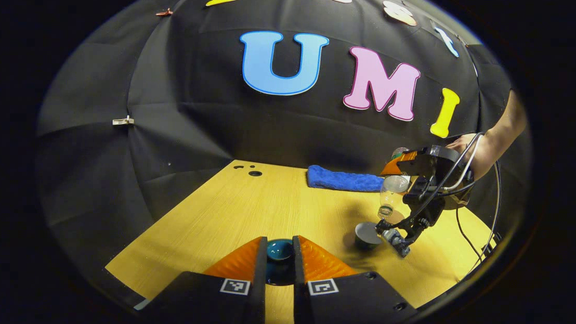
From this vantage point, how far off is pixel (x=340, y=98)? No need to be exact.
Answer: About 58 cm from the camera.
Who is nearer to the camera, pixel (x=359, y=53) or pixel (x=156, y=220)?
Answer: Should be pixel (x=359, y=53).
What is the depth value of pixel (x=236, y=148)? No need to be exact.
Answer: Pixel (x=236, y=148) sits about 71 cm away.
